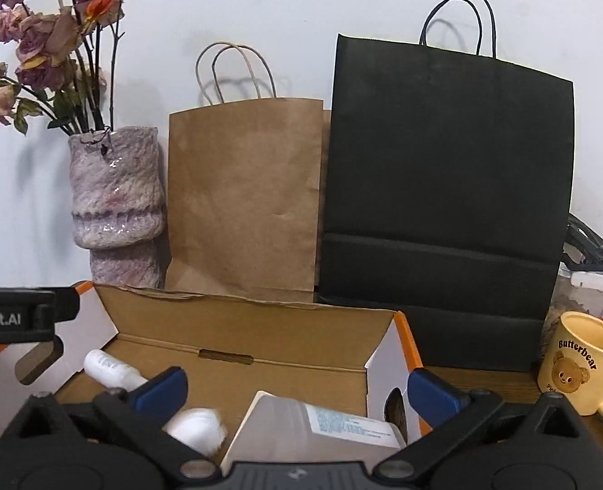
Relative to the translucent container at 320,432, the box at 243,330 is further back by 18 centimeters.
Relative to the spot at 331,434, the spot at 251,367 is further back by 17 centimeters.
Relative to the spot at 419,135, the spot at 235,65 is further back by 12 centimeters.
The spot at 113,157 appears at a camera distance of 35 centimeters.
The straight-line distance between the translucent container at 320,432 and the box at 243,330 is 19 centimeters.
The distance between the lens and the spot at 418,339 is 32 centimeters.
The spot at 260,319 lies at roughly 31 centimeters from the camera.
